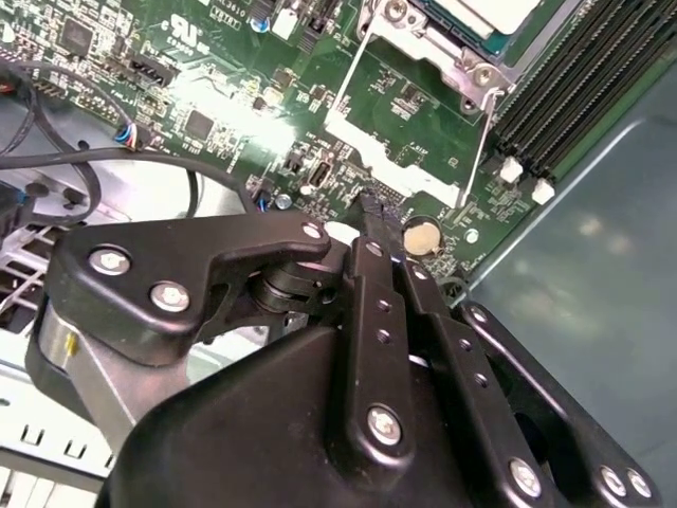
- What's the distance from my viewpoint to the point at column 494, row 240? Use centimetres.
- Around 22.7 cm
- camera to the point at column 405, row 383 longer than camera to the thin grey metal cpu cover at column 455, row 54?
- No
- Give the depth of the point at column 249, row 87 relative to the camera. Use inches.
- Around 7.3 in
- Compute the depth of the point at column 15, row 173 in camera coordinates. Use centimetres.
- Around 22.0 cm
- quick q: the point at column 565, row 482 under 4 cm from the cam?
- No
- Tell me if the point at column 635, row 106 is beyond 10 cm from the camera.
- Yes
